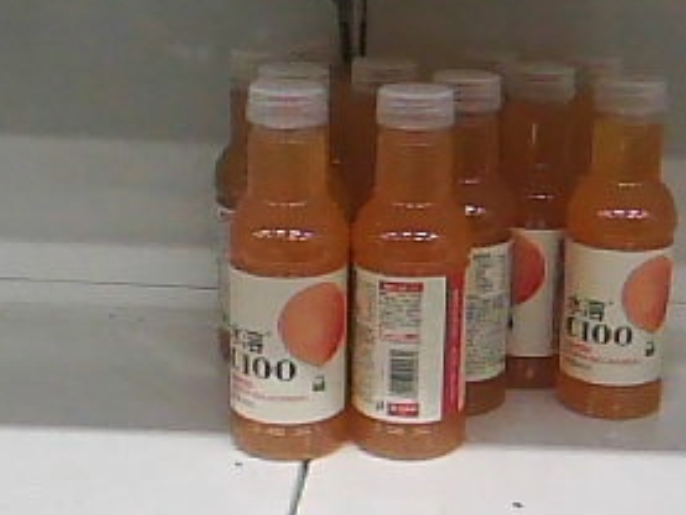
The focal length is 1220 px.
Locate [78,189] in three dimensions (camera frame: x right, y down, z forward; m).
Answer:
(-0.183, -0.046, 0.874)

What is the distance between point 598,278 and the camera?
0.689m

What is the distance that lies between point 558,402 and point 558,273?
0.258ft

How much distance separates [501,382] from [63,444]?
25.2cm

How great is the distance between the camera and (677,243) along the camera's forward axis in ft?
2.783

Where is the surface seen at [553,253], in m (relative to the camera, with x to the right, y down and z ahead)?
(0.125, -0.002, 0.723)

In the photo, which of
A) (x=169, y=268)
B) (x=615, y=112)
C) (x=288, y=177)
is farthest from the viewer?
(x=169, y=268)

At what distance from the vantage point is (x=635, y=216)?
0.680 metres

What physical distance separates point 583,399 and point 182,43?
361mm

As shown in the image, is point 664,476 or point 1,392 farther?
point 1,392

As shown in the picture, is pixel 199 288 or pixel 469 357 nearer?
pixel 469 357

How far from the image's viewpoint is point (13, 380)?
75.9cm

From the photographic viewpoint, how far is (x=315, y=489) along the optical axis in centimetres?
62.7

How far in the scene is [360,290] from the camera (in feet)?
2.100

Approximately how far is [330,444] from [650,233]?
21.4 centimetres

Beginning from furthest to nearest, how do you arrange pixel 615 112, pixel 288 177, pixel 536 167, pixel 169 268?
pixel 169 268, pixel 536 167, pixel 615 112, pixel 288 177

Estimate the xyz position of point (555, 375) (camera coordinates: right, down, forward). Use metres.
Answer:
(0.131, 0.073, 0.745)

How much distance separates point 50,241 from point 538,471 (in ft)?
1.345

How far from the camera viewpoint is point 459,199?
2.151 feet

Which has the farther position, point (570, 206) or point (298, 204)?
point (570, 206)

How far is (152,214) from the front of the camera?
0.873 m

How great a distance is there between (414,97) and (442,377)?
148 mm

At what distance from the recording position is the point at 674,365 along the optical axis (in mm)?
793
